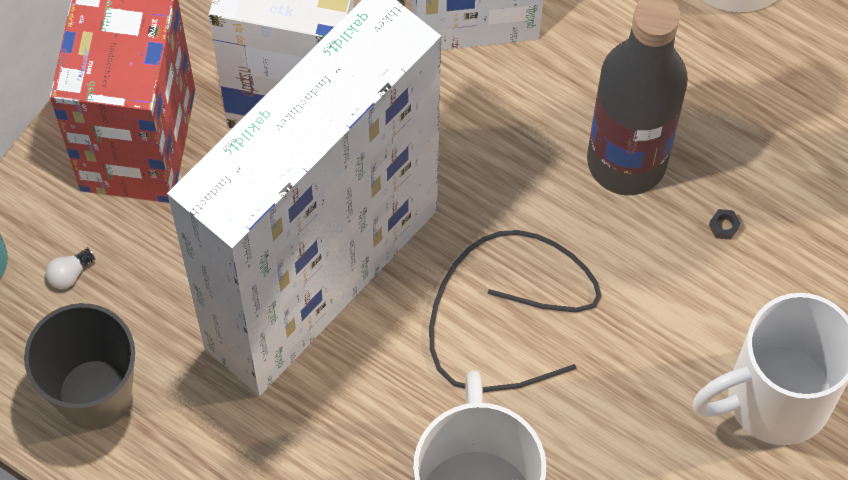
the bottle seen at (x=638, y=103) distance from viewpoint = 5.4 feet.
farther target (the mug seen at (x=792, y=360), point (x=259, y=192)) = The mug seen at (x=792, y=360).
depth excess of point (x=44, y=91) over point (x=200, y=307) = 3.0 feet.
